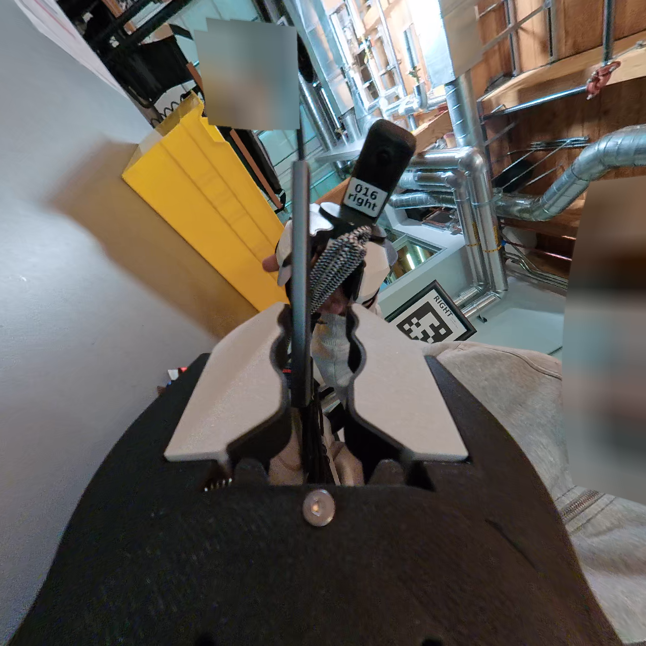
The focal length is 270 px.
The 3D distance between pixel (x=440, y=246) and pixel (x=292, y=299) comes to 3.83 m.
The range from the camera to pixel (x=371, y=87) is 3.99 m.
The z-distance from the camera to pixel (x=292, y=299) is 0.13 m.
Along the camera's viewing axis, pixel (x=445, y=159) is 2.53 m out.
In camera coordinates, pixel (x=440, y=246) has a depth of 3.49 m.
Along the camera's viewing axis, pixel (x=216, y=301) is 0.28 m out.
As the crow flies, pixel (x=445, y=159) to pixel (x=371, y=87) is 2.47 m.
